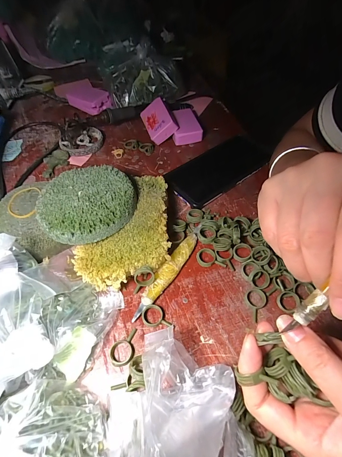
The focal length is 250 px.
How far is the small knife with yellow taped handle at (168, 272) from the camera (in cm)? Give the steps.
Edge pixels: (196, 242), (131, 320)
Physical span across the line of sight ~ 11.0 cm
Span in the image = sqrt((196 - 131)**2 + (320 - 242)**2) = 102 px
Distance from the camera = focal length * physical span / span in the image = 250 * 11.0 / 102 = 27.0 cm
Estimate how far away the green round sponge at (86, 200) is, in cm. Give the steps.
Edge pixels: (35, 205), (137, 205)
Physical span across the line of sight ~ 11.0 cm
Span in the image = 137 - 35 = 102 px
Distance from the camera = focal length * physical span / span in the image = 250 * 11.0 / 102 = 27.0 cm
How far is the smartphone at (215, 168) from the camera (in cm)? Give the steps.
Edge pixels: (179, 196), (262, 150)
Physical span across the line of sight ~ 14.3 cm
Span in the image = sqrt((262 - 179)**2 + (196 - 150)**2) = 95 px
Distance from the camera = focal length * physical span / span in the image = 250 * 14.3 / 95 = 37.6 cm
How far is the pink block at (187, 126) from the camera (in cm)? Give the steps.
Edge pixels: (188, 107), (188, 144)
Physical span across the line of sight ~ 6.3 cm
Span in the image = 144 - 107 = 37 px
Distance from the camera = focal length * physical span / span in the image = 250 * 6.3 / 37 = 42.6 cm
